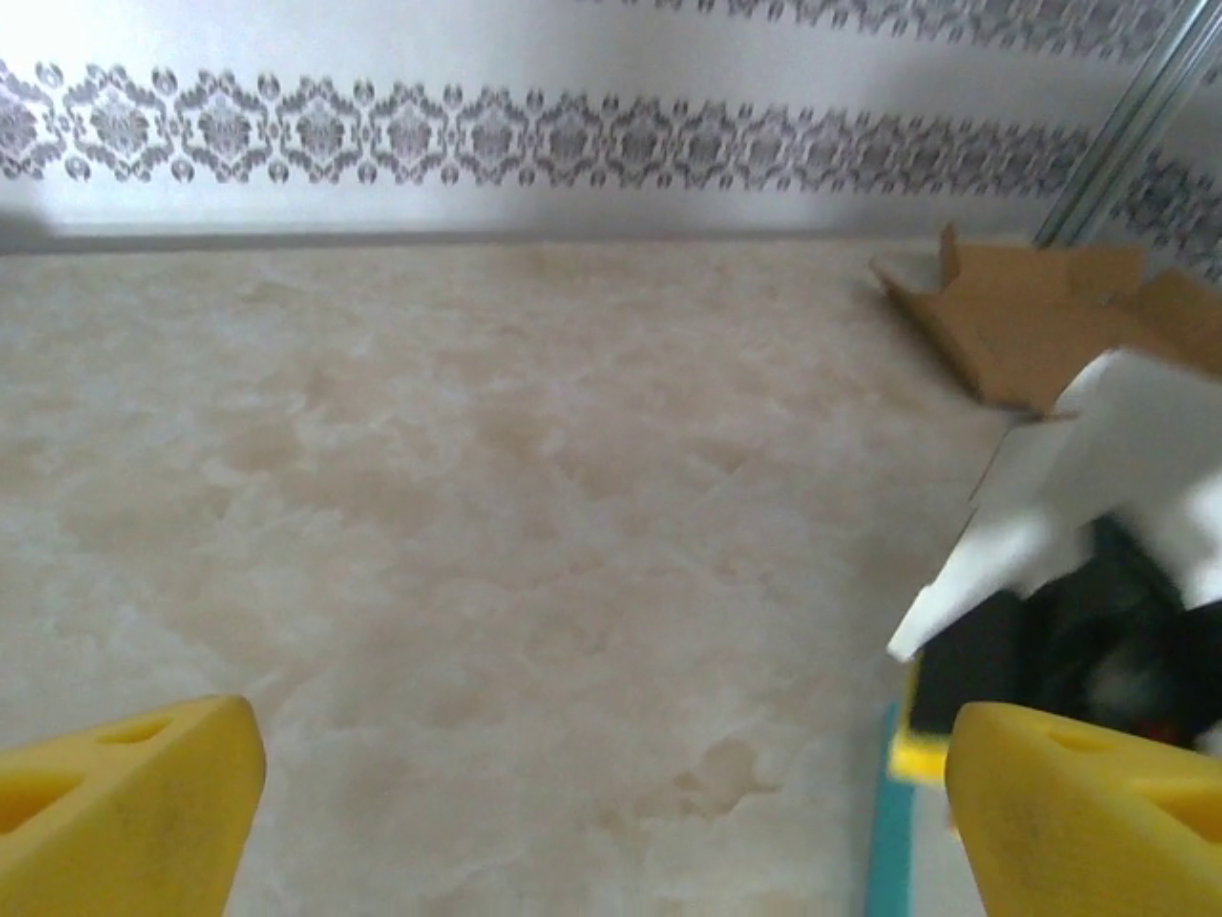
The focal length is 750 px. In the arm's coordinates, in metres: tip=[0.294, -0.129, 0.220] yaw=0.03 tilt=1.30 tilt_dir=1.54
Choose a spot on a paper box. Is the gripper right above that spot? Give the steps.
Paper box: at (1127, 447)
Where the gripper would land: below the image
Error right in the image ≈ 0.193 m
Error up in the image ≈ 0.149 m
Image right, in the arm's axes = (cos(yaw), sin(yaw)) = (cos(0.03), sin(0.03)) = (1.000, 0.030)
Image up, in the arm's axes = (-sin(yaw), cos(yaw)) = (-0.030, 1.000)
Move = error right * image right + error up * image up = 0.193 * (1.000, 0.030) + 0.149 * (-0.030, 1.000) = (0.189, 0.155) m
Goal = tip + move = (0.294, -0.129) + (0.189, 0.155) = (0.483, 0.026) m
Distance to move = sqrt(0.189^2 + 0.155^2) = 0.244 m
Lined up (within 0.02 m)? 0.244 >= 0.02, so no
